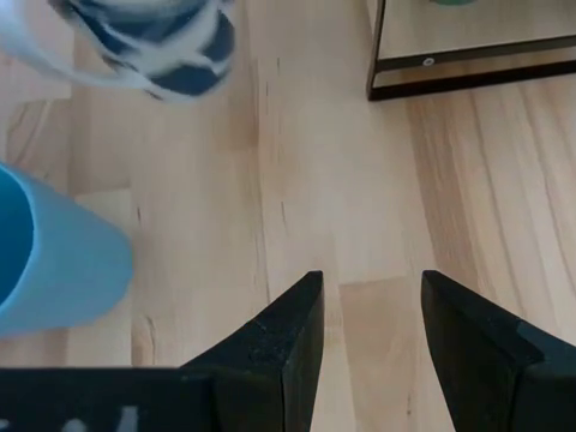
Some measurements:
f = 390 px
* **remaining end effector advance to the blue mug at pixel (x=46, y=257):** 6.1 cm
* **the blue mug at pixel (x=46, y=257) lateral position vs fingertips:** 14.4 cm left
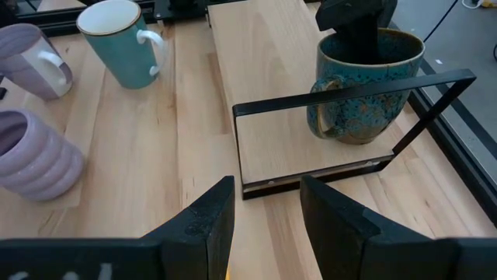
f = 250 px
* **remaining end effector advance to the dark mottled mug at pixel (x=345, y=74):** 14.7 cm
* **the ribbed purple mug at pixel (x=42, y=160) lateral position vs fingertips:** 25.5 cm left
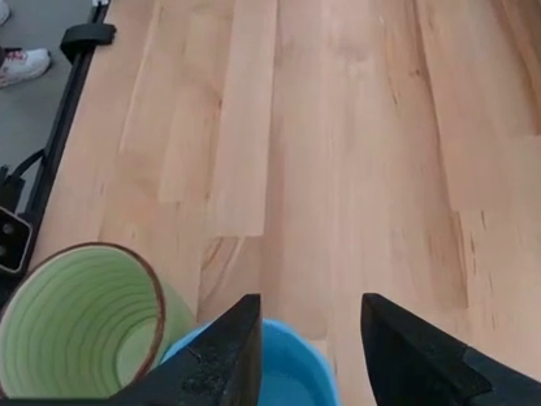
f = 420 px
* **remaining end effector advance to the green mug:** 12.1 cm
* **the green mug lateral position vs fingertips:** 12.1 cm left
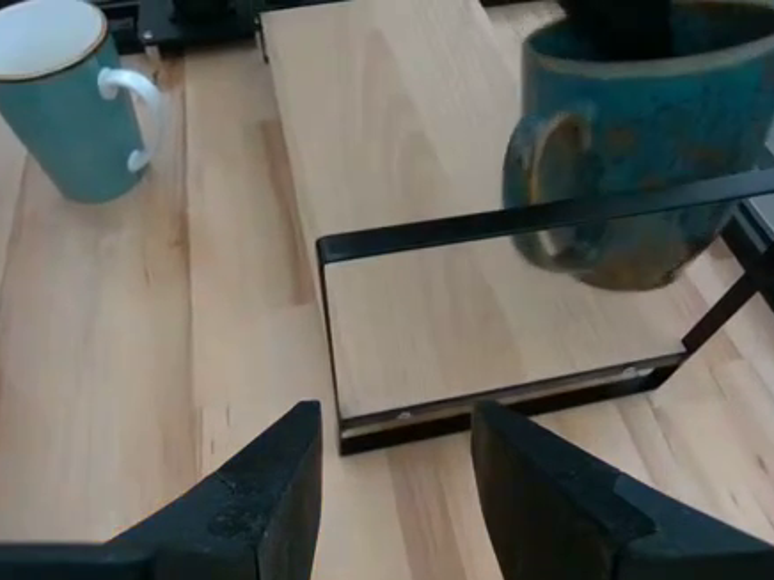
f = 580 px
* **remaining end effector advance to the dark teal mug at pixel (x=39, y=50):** 31.6 cm
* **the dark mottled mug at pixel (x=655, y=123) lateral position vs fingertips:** 9.8 cm right
